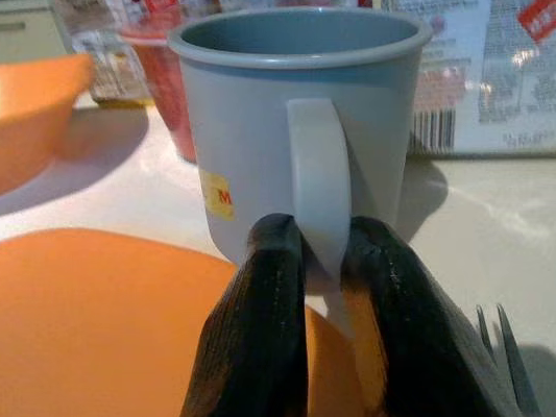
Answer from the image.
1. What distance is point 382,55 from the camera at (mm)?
110 mm
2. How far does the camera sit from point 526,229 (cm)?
17.9 cm
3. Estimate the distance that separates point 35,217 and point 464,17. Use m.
0.246 m
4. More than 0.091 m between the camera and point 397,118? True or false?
true
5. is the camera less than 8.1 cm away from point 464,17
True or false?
false
